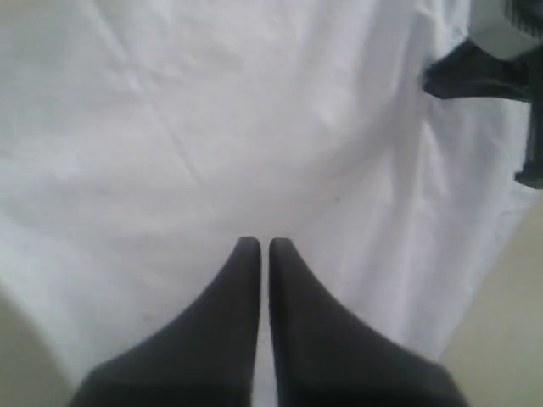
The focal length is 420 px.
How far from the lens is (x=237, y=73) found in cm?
24.8

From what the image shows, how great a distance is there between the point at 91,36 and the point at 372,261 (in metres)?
0.213

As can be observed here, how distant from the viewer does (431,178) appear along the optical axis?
305mm

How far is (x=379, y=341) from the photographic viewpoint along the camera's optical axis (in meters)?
0.068

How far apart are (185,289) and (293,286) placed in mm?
147

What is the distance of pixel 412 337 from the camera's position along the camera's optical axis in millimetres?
288

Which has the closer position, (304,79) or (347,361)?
(347,361)

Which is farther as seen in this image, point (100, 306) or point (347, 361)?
point (100, 306)

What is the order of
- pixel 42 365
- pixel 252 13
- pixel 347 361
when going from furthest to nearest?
1. pixel 252 13
2. pixel 42 365
3. pixel 347 361

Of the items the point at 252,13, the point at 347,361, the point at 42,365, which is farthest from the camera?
the point at 252,13

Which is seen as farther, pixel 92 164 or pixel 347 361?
pixel 92 164

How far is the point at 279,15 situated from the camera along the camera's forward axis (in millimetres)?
265

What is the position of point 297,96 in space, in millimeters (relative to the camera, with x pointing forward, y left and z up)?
(263, -17, 56)

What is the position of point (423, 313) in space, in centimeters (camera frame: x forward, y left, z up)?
(29.4, -10.7, -9.0)

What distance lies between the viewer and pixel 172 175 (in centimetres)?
22.6

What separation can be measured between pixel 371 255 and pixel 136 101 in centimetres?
17.5

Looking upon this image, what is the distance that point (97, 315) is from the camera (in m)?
0.203

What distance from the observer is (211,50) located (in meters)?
0.242

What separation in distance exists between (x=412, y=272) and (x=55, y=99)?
245mm

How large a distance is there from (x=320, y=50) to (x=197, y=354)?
24.5 centimetres

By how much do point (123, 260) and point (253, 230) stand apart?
0.073 metres

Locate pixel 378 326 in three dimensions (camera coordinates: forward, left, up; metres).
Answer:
(0.276, -0.071, -0.093)

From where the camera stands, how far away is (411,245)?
294 mm
